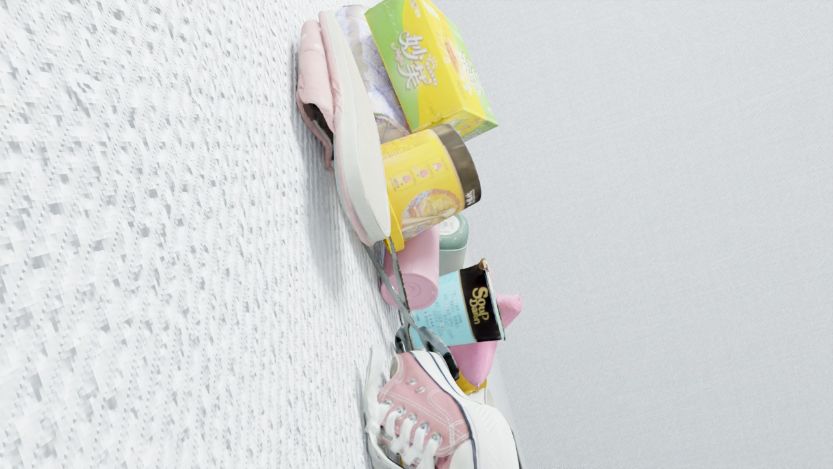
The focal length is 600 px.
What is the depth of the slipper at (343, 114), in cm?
54.9
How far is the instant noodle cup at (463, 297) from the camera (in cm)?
76.5
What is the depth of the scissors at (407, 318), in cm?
62.0
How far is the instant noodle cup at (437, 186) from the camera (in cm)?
64.2
